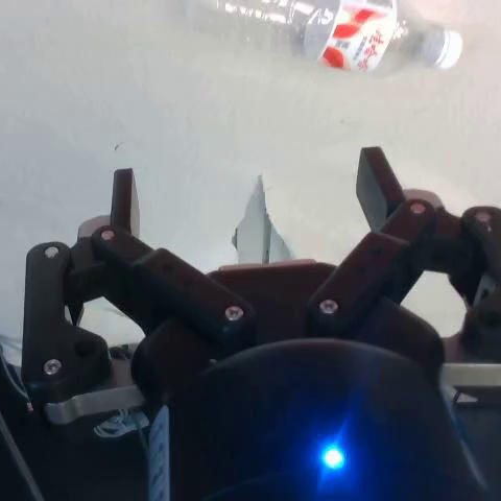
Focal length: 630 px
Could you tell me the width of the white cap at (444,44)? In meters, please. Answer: Somewhere near 0.032 m.
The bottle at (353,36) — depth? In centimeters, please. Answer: The camera is 49.7 cm from the bottle at (353,36).
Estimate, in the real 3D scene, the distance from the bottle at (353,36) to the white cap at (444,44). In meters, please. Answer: Straight line: 0.087 m.
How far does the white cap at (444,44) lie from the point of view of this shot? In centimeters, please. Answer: The camera is 52.5 cm from the white cap at (444,44).
